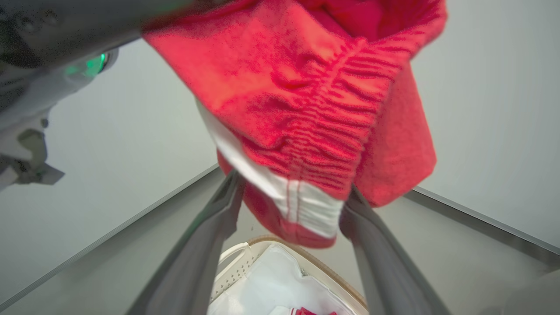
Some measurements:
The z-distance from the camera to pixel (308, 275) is 39.6 centimetres.
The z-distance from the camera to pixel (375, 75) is 6.7 centimetres.
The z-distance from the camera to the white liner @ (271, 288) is 42.6 centimetres.
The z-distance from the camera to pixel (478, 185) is 50.4 centimetres.
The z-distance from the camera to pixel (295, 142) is 7.4 centimetres.
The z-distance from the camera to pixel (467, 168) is 50.3 centimetres.
